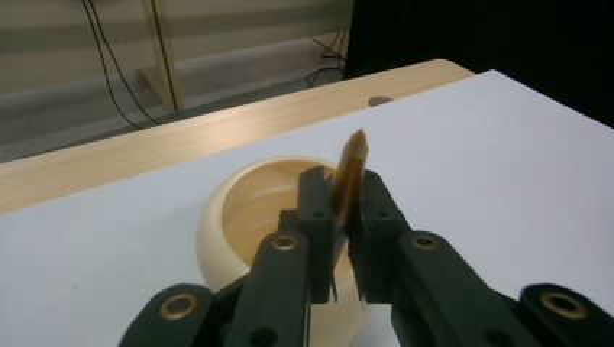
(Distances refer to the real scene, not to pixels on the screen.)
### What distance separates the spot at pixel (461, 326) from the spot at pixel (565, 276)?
The Euclidean distance from the spot at pixel (461, 326) to the spot at pixel (565, 276) measures 11.6 inches.

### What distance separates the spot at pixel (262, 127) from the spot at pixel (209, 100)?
The Euclidean distance from the spot at pixel (262, 127) to the spot at pixel (209, 100) measures 52.7 inches.

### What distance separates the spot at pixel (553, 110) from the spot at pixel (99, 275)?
The Euclidean distance from the spot at pixel (553, 110) to the spot at pixel (99, 275) measures 23.9 inches.

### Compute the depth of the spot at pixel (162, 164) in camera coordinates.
The depth of the spot at pixel (162, 164) is 13.2 inches.

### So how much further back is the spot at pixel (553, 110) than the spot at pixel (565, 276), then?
How much farther the spot at pixel (553, 110) is than the spot at pixel (565, 276) from the camera: 8.4 inches.

